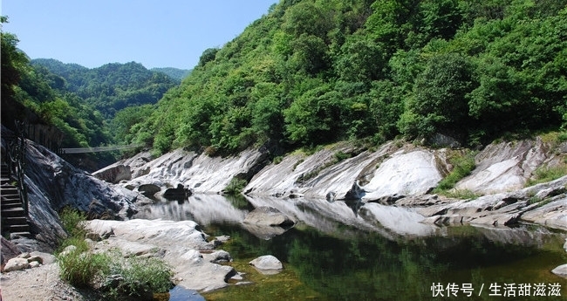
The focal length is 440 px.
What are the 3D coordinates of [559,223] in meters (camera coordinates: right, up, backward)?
(13.22, -3.51, -21.14)

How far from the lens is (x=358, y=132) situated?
50.7m

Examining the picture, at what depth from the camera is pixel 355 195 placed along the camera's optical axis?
4009 centimetres

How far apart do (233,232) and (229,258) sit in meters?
7.70

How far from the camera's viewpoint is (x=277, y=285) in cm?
1374

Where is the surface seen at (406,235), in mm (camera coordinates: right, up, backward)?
(6000, -4142, -21609)

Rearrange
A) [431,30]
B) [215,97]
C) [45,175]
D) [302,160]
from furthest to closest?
[215,97] → [431,30] → [302,160] → [45,175]

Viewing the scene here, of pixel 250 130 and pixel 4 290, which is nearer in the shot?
pixel 4 290

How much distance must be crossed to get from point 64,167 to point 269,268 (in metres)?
20.8

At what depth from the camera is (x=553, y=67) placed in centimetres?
3803

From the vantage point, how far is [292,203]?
39750 mm

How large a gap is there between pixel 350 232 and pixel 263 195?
87.5 feet

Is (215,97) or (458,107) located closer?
(458,107)

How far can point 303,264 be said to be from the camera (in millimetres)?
16500

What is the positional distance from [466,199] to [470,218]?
152 inches

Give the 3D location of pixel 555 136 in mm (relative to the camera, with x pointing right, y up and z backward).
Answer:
(21508, 1105, -34938)

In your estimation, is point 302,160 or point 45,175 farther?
point 302,160

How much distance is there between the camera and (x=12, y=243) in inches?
508

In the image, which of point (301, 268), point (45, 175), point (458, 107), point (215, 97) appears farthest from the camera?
point (215, 97)

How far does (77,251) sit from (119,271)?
116 centimetres

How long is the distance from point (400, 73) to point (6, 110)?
40802 mm

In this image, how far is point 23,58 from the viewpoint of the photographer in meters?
40.9

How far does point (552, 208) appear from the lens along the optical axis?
23016mm
